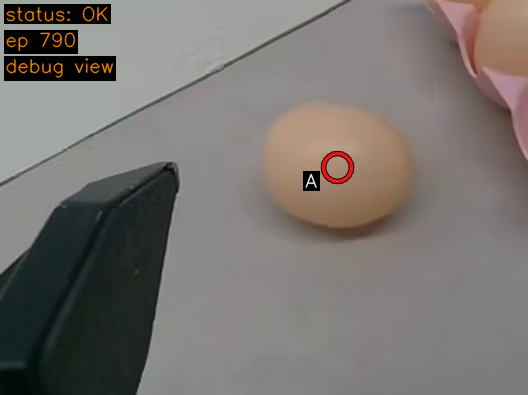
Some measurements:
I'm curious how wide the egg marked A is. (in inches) 1.9 inches
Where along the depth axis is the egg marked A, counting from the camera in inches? 7.4 inches
